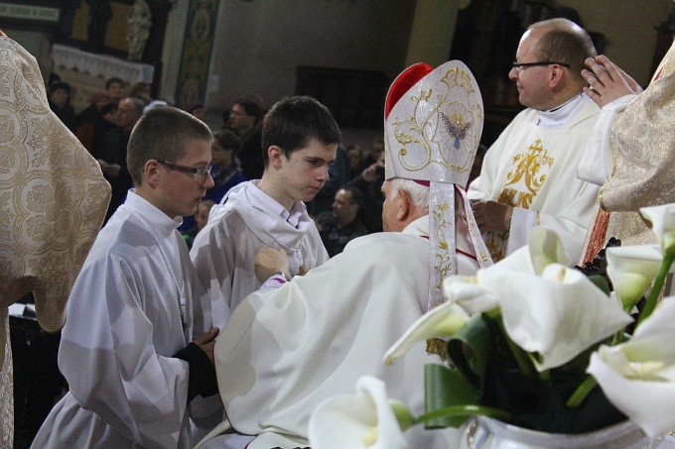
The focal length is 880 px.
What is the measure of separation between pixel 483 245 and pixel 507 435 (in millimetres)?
1479

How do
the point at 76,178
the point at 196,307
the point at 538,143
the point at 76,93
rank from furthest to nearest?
1. the point at 76,93
2. the point at 538,143
3. the point at 196,307
4. the point at 76,178

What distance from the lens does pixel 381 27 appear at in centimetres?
1328

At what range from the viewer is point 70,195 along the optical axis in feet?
7.06

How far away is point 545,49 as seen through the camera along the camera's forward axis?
370 cm

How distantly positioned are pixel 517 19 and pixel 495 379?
405 inches

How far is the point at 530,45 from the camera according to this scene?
12.3 feet

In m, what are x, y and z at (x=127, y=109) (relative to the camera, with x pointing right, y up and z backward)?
(-1.90, 1.04, -7.98)

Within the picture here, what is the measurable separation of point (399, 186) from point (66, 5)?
315 inches

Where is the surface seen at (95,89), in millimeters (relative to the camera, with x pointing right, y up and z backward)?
(-2681, 1498, -9781)

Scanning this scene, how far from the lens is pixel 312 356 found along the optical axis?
7.64ft

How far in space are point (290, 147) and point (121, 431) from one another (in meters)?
1.31

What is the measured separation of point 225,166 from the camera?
20.7 feet

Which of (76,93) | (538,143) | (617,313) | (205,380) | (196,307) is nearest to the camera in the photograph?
(617,313)

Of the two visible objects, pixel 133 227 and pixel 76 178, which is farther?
pixel 133 227

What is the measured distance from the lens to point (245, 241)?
136 inches

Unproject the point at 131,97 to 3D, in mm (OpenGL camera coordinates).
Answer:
(-1971, 1216, -8438)

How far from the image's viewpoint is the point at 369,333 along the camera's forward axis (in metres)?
2.29

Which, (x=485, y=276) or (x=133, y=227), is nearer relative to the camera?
(x=485, y=276)

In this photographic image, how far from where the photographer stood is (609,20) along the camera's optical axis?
9477 millimetres

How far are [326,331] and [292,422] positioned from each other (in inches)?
9.9

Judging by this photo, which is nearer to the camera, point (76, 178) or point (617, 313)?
point (617, 313)

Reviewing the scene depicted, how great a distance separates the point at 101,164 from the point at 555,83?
480 centimetres
